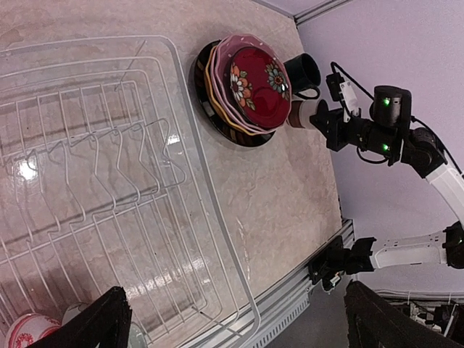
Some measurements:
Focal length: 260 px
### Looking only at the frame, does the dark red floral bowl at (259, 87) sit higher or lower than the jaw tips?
higher

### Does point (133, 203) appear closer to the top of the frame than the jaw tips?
yep

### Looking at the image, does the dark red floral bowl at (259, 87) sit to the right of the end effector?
yep

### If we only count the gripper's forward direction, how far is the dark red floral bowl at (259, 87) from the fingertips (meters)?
0.420

